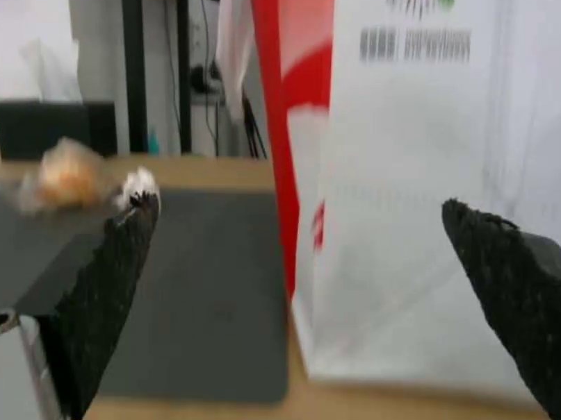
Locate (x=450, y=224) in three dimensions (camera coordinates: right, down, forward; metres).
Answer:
(0.060, 0.004, 0.122)

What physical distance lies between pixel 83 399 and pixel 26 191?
1.512ft

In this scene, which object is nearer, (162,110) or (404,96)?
(404,96)

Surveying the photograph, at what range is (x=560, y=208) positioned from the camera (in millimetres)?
181

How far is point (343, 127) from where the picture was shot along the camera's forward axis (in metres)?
0.196

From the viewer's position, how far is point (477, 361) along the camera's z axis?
199 millimetres

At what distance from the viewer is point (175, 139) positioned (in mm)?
1559

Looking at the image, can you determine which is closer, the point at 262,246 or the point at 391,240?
the point at 391,240

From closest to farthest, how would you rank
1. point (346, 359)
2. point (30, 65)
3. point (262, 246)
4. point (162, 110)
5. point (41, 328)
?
point (41, 328), point (346, 359), point (262, 246), point (30, 65), point (162, 110)

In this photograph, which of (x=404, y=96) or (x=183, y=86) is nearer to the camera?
(x=404, y=96)

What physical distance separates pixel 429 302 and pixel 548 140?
0.287 feet

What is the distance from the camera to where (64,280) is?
7.9cm

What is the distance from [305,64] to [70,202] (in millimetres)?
406

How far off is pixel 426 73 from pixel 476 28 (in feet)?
0.090

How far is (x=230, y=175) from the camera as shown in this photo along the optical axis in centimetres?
70.6

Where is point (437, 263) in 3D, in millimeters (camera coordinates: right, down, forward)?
(90, 23, 196)

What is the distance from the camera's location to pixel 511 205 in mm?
185

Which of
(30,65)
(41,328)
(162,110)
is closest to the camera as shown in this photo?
(41,328)

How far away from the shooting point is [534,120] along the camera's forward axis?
176 mm

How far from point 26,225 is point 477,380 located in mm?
516

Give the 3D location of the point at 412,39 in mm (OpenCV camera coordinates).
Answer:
(70, -68, 181)

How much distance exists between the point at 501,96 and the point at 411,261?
0.080 metres

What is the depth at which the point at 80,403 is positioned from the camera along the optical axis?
78mm
